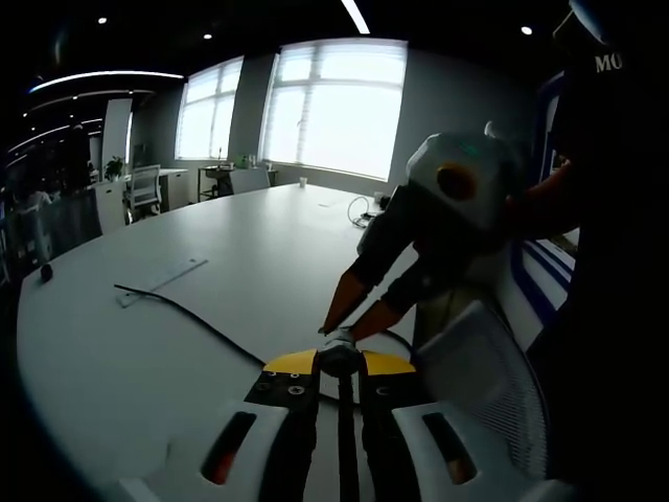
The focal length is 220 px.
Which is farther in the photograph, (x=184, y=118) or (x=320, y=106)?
(x=184, y=118)

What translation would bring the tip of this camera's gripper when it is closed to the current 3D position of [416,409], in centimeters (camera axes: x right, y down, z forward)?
(2.3, -0.6, -5.9)

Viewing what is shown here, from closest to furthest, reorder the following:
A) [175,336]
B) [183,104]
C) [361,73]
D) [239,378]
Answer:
[239,378]
[175,336]
[361,73]
[183,104]

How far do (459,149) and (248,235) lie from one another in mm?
780

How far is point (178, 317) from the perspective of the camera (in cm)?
35.0

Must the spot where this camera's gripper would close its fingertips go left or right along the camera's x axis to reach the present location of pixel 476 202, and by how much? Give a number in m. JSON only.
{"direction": "right", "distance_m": 0.085}

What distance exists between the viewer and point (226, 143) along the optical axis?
2.92m

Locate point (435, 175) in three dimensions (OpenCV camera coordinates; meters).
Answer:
(0.064, -0.052, 0.130)

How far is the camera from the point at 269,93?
2.38 meters

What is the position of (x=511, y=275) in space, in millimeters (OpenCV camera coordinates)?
(1701, 218, 1672)

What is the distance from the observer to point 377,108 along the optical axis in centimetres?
209.7

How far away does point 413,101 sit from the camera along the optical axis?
1863 millimetres

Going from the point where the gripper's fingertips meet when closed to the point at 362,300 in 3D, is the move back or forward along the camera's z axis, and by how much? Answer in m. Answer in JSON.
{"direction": "forward", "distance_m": 0.046}

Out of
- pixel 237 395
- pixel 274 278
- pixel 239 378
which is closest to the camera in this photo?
pixel 237 395

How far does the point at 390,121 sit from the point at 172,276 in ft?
8.11

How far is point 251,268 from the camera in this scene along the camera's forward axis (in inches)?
22.79

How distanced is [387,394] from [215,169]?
3.38m

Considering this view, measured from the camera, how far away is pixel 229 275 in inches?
20.72

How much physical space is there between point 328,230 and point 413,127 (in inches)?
70.74

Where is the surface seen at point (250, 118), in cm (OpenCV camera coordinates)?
(-126.8, -194.2, 258.2)

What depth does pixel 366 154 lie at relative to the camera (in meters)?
2.35

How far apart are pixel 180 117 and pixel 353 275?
5192 mm

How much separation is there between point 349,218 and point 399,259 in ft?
1.64

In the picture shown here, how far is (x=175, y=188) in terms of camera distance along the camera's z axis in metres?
2.63

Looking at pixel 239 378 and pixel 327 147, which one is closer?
pixel 239 378

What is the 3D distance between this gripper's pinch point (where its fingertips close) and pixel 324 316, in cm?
35.0
